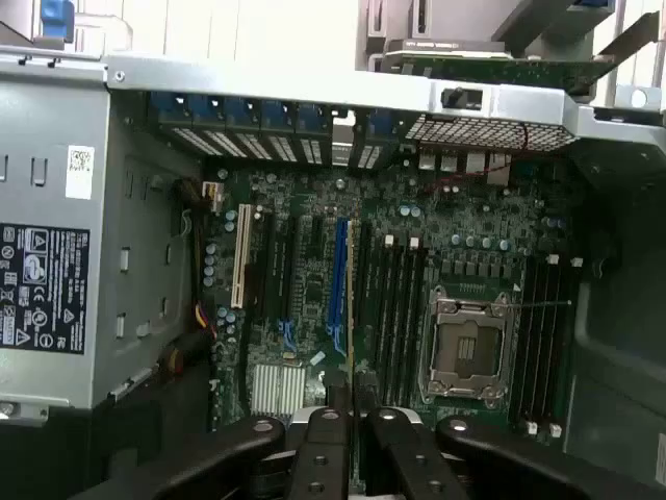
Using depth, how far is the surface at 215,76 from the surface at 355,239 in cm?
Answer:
approximately 18.7 cm
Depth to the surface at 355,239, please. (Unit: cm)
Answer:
approximately 35.2 cm
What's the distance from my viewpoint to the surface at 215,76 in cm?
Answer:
approximately 19.8 cm
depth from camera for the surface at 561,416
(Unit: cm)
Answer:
approximately 35.4 cm
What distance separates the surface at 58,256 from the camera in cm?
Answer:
approximately 21.0 cm
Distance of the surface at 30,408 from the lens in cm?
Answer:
approximately 21.6 cm
